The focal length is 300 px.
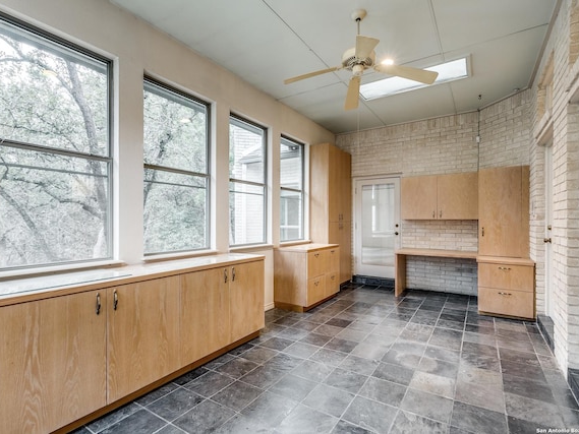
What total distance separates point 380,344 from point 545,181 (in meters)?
2.86

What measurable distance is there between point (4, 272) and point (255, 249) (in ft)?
8.64

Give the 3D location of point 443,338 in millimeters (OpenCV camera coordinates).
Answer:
(1731, 1373, 3305)

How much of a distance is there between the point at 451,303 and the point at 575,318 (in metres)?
2.46

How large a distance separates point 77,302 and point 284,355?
186 cm

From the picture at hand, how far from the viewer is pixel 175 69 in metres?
3.16

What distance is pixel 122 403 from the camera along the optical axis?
221 cm

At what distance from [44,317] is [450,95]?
523cm

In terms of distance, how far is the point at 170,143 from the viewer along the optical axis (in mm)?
3249

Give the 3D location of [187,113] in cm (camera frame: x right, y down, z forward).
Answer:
(-116, -119, 344)

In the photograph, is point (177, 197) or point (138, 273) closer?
point (138, 273)

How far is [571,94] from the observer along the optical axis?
2230mm

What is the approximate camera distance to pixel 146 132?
3.00m

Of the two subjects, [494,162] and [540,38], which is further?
[494,162]

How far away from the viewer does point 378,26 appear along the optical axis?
2.87 m

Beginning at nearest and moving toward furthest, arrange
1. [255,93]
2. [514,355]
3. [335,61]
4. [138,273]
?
[138,273], [514,355], [335,61], [255,93]

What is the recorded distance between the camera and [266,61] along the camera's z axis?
3558mm

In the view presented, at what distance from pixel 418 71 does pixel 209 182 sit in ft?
8.19

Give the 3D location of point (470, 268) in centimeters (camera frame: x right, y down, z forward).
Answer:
(317, 91, 512)

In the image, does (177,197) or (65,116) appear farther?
(177,197)

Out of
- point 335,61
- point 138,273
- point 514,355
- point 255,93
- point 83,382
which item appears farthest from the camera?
point 255,93

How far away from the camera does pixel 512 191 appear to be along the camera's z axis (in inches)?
161

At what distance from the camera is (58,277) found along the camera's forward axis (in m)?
2.18
